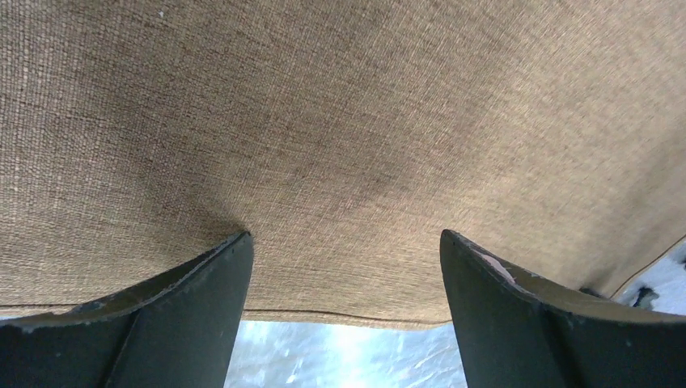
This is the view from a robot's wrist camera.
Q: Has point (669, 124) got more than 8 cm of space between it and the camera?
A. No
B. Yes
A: B. Yes
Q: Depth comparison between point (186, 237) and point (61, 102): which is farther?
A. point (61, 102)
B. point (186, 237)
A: B. point (186, 237)
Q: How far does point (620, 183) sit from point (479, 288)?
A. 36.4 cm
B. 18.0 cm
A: B. 18.0 cm
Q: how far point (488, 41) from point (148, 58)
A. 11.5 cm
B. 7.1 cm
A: A. 11.5 cm
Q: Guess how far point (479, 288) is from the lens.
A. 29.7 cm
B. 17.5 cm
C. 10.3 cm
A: C. 10.3 cm
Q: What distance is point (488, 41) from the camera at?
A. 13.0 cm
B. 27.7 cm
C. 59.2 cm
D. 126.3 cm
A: A. 13.0 cm
